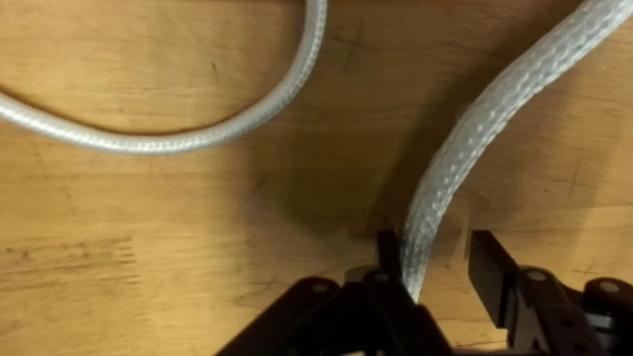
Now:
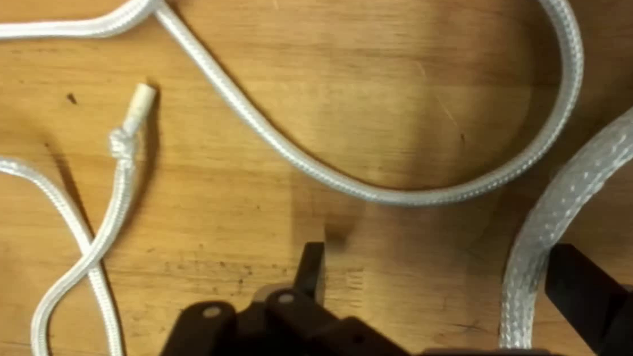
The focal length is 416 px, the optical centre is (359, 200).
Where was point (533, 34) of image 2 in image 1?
out of view
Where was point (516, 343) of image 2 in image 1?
hidden
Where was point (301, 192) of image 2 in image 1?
[20, 149]
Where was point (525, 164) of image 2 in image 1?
[287, 94]
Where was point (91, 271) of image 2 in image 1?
out of view
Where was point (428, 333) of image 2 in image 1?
[227, 297]
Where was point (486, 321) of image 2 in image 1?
[285, 274]
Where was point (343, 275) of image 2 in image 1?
[107, 248]
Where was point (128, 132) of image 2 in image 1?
out of view
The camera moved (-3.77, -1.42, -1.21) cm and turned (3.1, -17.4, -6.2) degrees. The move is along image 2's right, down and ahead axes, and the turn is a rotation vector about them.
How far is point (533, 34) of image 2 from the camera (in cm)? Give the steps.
Same point in image 1: out of view, so can't triangulate
Depth by eye ≈ 13.5 cm
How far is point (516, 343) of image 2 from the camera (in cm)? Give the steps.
Same point in image 1: hidden, so can't triangulate
Depth by eye ≈ 16.5 cm
